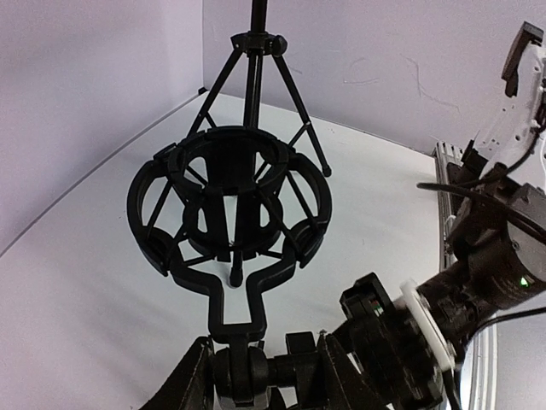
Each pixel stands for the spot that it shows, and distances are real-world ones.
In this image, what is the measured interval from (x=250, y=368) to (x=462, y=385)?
15.47 inches

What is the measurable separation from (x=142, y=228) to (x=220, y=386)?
71 mm

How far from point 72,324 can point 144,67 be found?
58.8 centimetres

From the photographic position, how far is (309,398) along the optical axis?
0.06 m

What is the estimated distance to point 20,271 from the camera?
364 mm

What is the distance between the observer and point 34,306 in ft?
1.07

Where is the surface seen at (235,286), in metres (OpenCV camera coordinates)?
(-0.040, 0.119, 0.390)

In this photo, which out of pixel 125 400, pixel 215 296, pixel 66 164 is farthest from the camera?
pixel 66 164

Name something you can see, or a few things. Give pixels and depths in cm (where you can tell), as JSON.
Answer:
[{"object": "ring holder", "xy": [229, 200]}, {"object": "swivel joint", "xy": [243, 375], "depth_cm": 7.7}]

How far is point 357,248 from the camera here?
460 mm

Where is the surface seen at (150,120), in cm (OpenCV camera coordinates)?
(-30.8, -21.4, 72.6)

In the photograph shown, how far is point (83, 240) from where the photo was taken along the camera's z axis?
428 millimetres

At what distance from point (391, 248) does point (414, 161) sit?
1.032ft

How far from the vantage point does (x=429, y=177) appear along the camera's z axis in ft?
2.04

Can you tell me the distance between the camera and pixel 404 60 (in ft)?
2.03

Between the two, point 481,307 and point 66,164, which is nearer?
point 481,307

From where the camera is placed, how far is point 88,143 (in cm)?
54.9
